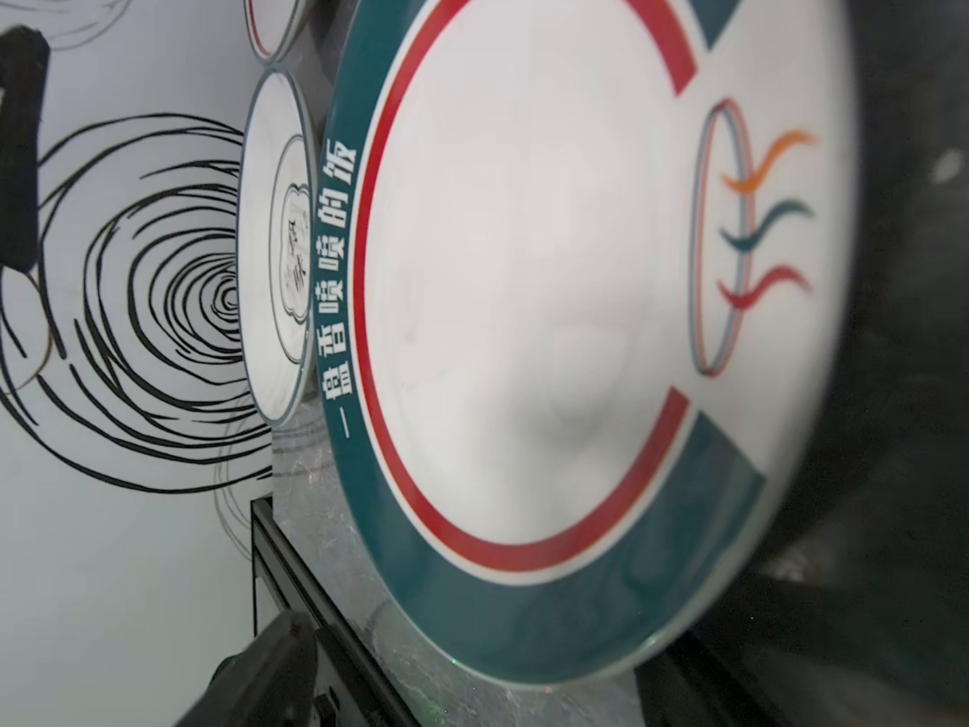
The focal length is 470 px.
In the wrist camera image, pointing straight at the plate at (277, 154) requires the gripper to move up.
Laterally, the plate at (277, 154) lies away from the gripper tips by 5.4 inches left.
Ignoring sideways offset, the plate at (277, 154) is ahead of the fingertips along the approach axis by 11.4 inches.
